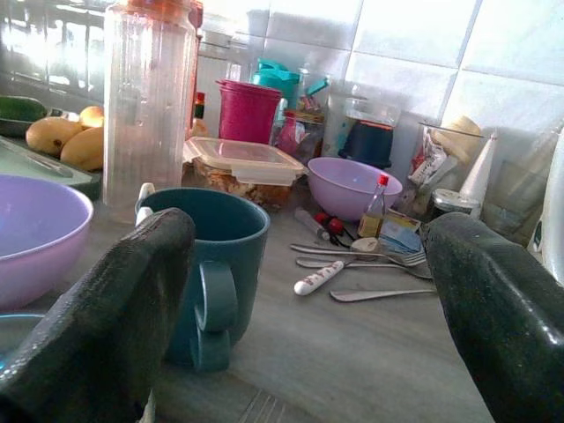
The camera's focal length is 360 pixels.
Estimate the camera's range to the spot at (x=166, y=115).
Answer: 35.6 cm
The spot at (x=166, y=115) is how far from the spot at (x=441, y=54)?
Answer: 48.5 cm
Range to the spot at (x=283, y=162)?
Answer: 49.9 cm
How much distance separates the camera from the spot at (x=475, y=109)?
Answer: 59.3 cm
